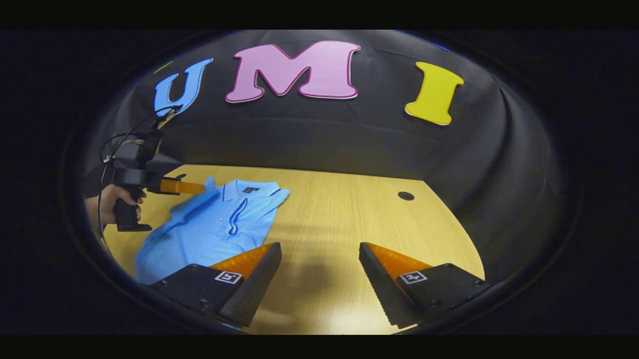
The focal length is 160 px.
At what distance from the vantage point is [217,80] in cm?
33.9

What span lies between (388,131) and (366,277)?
0.47 meters

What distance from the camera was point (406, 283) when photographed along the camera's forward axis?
0.199 feet

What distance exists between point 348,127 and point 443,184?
0.56 metres

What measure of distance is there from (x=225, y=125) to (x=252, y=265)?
0.57 meters

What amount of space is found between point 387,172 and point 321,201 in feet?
1.05

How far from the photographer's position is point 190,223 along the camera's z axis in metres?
0.28

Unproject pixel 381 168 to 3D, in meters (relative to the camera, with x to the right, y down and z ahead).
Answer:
(0.236, -0.064, 0.576)

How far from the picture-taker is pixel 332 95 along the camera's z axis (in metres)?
0.40

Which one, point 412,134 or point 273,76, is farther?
point 412,134

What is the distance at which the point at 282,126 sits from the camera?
18.76 inches

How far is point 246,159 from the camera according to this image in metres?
0.58

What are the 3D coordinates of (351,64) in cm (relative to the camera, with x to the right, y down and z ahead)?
(8.8, -37.7, 31.9)

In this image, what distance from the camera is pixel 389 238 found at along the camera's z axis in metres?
0.32

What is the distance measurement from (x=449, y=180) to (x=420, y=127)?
0.37 m

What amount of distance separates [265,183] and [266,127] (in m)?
0.21

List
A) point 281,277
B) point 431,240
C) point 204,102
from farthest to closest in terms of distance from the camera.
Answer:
1. point 204,102
2. point 431,240
3. point 281,277

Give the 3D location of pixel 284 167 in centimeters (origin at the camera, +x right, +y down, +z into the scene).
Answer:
(-13.5, -7.0, 59.4)

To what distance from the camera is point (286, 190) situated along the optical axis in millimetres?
446

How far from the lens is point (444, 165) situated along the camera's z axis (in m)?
0.53

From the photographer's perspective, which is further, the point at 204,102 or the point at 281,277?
the point at 204,102

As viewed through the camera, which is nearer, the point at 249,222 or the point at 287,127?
the point at 249,222

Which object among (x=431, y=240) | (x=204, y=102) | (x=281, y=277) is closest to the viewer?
(x=281, y=277)
